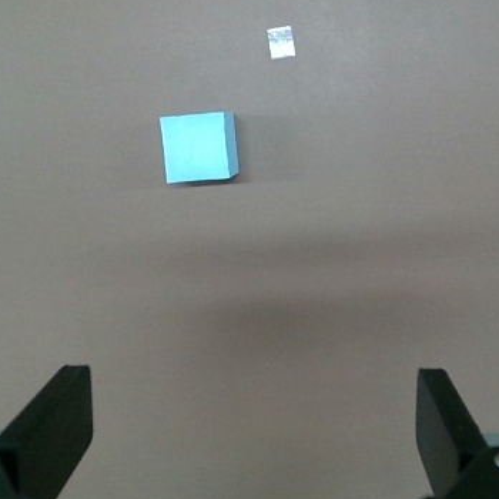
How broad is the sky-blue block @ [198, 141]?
6.7 cm

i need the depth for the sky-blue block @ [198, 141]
49.8 cm

